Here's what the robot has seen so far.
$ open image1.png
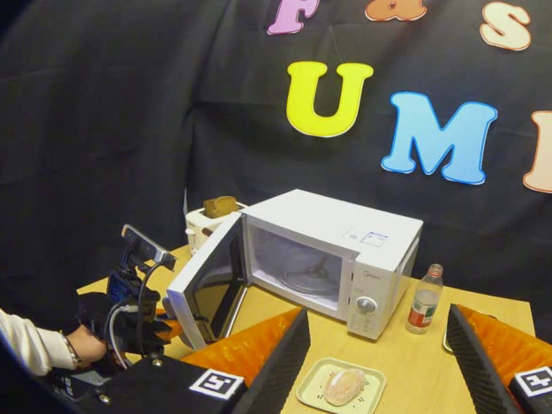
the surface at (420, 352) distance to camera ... 497 millimeters
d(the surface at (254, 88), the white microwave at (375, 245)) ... 913 millimeters
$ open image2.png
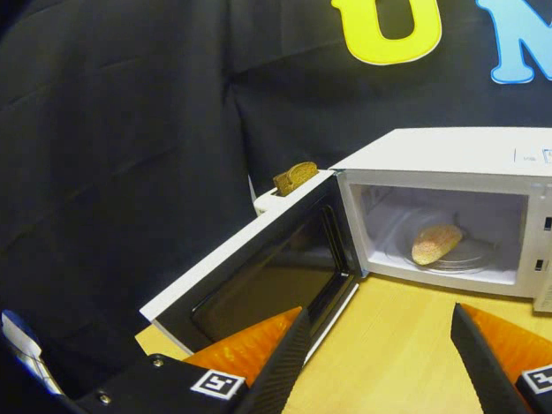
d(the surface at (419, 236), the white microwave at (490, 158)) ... 211 millimeters
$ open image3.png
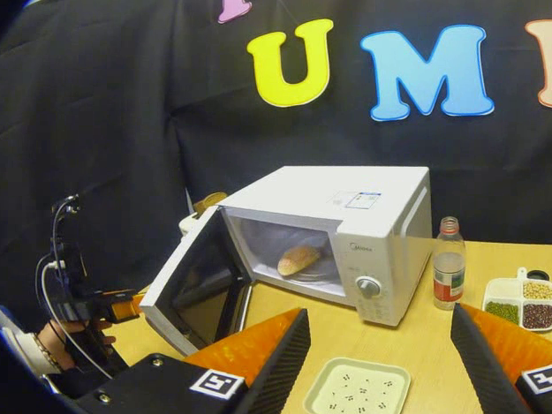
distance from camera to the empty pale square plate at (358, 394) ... 344 millimeters
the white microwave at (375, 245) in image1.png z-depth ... 541 millimeters
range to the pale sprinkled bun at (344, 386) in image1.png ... 412 millimeters
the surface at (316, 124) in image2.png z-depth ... 885 millimeters
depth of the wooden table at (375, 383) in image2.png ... 296 millimeters
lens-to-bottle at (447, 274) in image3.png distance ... 395 millimeters
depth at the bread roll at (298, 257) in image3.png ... 661 millimeters
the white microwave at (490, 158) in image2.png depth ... 283 millimeters
